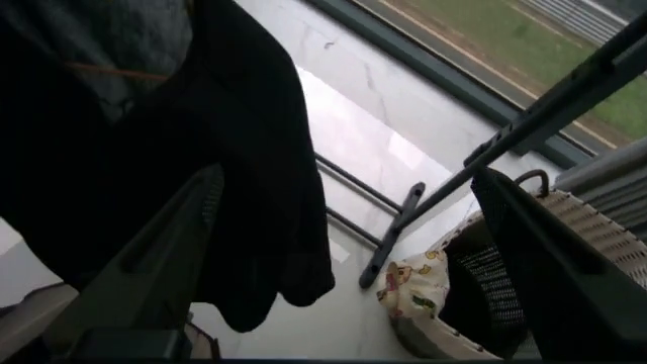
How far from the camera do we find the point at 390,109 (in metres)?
1.236

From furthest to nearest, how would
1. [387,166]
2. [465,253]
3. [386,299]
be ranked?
[387,166] → [465,253] → [386,299]

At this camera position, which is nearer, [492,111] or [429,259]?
[429,259]

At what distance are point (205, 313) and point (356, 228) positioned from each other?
1.586ft

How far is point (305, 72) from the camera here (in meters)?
1.241

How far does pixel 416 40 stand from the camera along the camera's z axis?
1.311 m

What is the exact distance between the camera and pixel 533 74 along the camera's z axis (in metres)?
1.159

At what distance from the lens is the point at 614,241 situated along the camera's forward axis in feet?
2.274

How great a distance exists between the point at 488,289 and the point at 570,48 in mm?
816

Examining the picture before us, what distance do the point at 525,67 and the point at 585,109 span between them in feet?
0.845

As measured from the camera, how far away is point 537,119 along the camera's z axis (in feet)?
1.679

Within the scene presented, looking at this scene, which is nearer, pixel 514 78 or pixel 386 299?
pixel 386 299

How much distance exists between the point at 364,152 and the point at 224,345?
0.726 meters

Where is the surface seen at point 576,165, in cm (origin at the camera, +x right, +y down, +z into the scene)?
(94.3, -6.3, 119.8)

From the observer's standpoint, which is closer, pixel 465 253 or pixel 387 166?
pixel 465 253

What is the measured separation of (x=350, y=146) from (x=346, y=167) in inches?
3.35

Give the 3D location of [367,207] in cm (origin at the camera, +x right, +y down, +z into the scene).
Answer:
(14.7, 8.2, 105.8)

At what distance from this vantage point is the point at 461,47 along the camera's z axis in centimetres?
123.4

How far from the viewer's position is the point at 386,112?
1.228 metres

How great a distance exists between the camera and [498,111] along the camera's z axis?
1253mm

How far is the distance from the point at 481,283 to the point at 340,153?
602 millimetres

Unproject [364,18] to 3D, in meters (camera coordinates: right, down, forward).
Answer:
(0.174, -0.669, 1.332)

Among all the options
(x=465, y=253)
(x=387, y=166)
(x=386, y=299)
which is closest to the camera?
(x=386, y=299)
